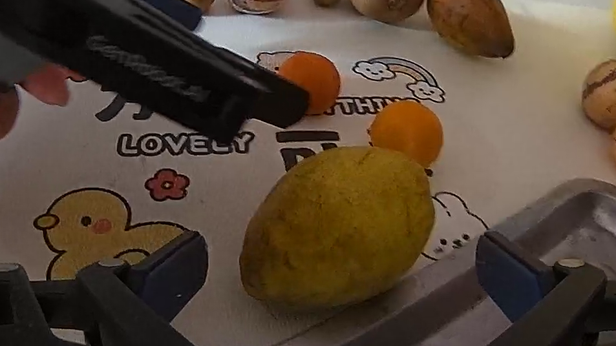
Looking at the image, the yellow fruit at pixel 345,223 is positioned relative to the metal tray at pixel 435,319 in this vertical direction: up.
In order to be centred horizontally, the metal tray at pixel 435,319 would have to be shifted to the left.
